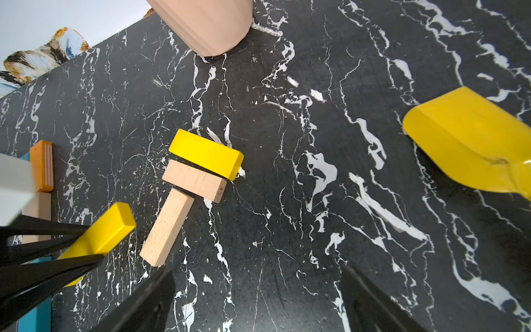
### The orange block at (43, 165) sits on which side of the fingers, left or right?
Left.

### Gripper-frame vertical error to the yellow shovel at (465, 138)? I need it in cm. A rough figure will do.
Up by 4 cm.

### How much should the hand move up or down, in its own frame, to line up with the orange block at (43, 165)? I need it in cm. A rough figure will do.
Down by 4 cm.

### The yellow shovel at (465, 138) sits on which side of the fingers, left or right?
Right.

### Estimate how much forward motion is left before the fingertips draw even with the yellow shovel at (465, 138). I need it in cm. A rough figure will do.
Approx. 8 cm.

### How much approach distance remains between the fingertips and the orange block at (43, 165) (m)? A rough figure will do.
Approx. 0.20 m.

